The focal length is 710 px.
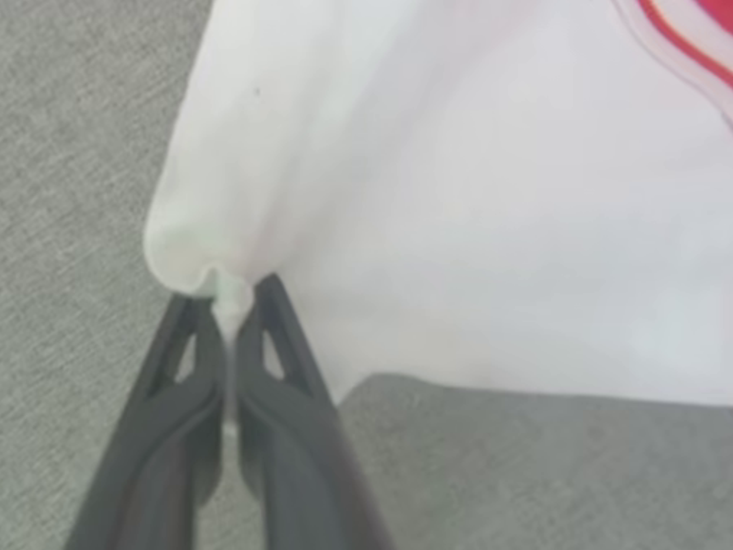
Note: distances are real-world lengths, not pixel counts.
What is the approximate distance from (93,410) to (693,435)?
0.145m

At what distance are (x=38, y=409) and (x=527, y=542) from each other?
0.123m

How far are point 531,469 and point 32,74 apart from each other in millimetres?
160

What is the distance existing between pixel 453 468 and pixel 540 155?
0.076m

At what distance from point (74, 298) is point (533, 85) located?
0.393ft

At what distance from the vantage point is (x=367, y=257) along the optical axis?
0.145 metres

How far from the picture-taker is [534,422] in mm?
177

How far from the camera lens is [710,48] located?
6.69 inches

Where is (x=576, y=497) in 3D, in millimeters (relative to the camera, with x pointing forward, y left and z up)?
(179, -49, -52)

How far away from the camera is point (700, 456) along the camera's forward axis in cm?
18.2

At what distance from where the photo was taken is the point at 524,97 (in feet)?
0.518

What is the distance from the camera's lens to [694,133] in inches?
6.49

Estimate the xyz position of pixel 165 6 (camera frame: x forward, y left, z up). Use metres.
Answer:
(0.175, 0.052, 0.070)

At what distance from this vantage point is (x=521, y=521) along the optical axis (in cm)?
17.8

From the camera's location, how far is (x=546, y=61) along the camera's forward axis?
161 mm

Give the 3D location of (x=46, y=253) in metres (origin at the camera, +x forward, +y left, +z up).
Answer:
(0.171, 0.081, 0.005)

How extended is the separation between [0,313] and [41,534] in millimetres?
56

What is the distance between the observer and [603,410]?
0.179 metres
